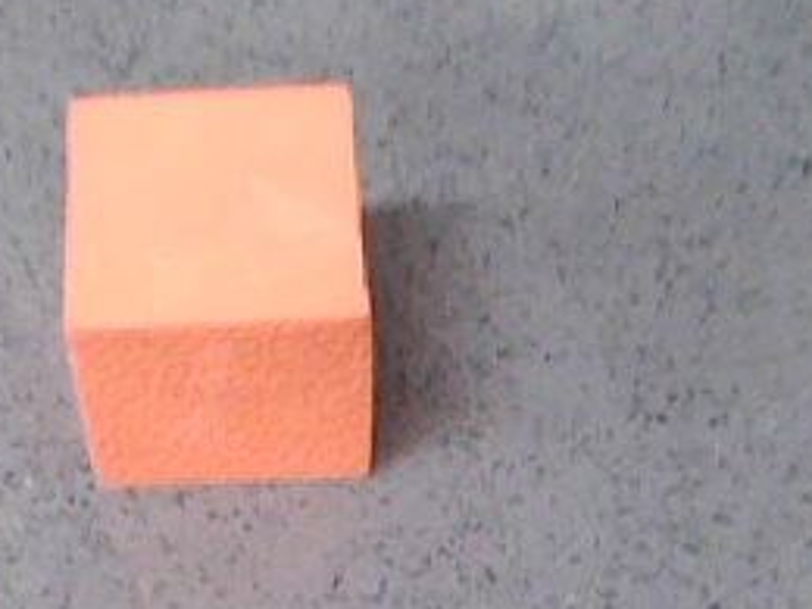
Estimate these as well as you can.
**Give me the width of the orange cube, please.
(A) 12.0 cm (B) 5.7 cm (C) 25.2 cm**
B

**Longest visible extent of the orange cube?
(A) 2.0 cm (B) 16.6 cm (C) 8.3 cm (D) 4.1 cm**
C

**How far does the orange cube lie from the point of view of this shot?
(A) 30.5 cm (B) 66.0 cm**
A

